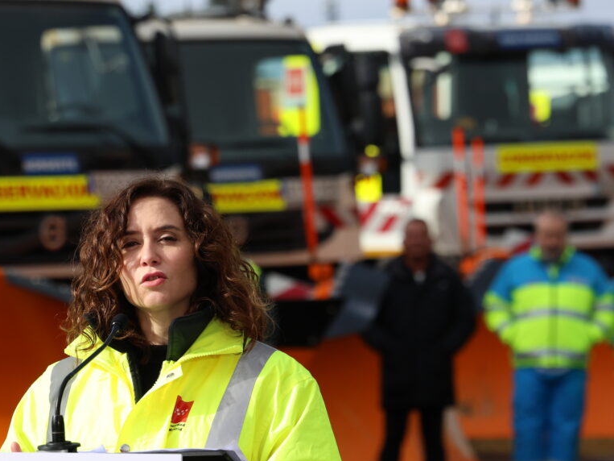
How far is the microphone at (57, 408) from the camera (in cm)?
612.9
